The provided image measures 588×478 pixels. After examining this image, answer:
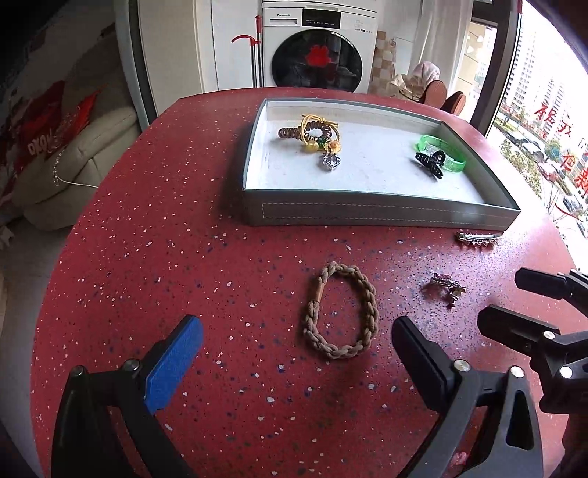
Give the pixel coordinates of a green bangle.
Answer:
(449,151)

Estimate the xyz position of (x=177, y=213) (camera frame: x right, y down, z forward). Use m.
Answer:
(-0.107, -0.034, 0.181)

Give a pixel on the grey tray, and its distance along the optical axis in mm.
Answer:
(381, 215), 165 mm

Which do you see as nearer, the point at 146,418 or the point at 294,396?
the point at 146,418

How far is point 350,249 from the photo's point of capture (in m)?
0.163

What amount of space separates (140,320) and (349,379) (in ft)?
0.464

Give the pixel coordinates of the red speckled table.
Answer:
[147, 220]

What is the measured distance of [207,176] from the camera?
0.694ft

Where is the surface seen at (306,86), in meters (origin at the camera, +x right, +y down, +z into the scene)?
(0.055, -0.914, 1.020)

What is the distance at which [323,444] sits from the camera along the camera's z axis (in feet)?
0.293

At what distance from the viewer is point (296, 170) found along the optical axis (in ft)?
0.694

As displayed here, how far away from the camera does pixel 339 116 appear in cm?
28.3

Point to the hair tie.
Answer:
[342, 310]

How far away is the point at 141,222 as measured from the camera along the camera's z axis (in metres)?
0.176

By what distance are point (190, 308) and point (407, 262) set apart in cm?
15.8

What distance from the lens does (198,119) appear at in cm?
30.7

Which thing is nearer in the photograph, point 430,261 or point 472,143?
point 430,261

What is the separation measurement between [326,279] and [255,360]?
6.5 cm

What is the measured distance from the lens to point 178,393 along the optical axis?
0.332ft

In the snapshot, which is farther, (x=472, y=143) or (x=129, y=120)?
(x=129, y=120)

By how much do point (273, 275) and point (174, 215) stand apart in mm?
110
